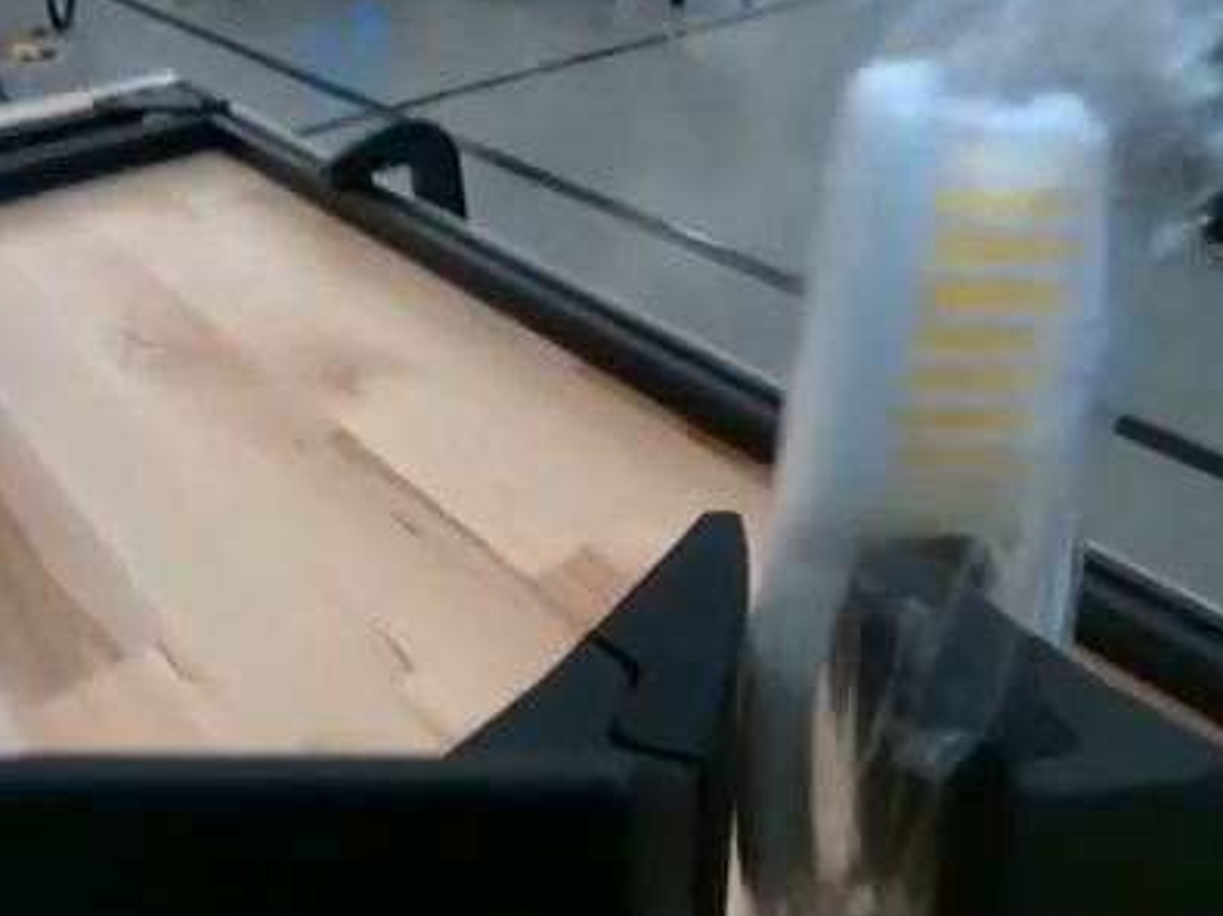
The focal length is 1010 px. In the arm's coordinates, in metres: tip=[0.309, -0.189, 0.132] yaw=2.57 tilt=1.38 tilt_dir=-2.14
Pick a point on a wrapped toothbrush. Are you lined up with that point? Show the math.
Wrapped toothbrush: at (967, 286)
Going straight down, the gripper lands: below the picture
Gap right in the picture ≈ 0.009 m
Gap up in the picture ≈ -0.020 m (measured parallel to the ground, though from here the point appears above the landing spot)
Picture right, in the arm's axes = (cos(yaw), sin(yaw)) = (cos(2.57), sin(2.57)) = (-0.841, 0.541)
Picture up, in the arm's axes = (-sin(yaw), cos(yaw)) = (-0.541, -0.841)
Move = gap right × picture right + gap up × picture up = 0.009 × (-0.841, 0.541) + (-0.020) × (-0.541, -0.841) = (0.003, 0.022) m
Target = tip + move = (0.309, -0.189) + (0.003, 0.022) = (0.312, -0.167) m
Distance to move = √(0.003² + 0.022²) = 0.022 m
Lined up (within 0.02 m)? 0.022 ≥ 0.02, so no
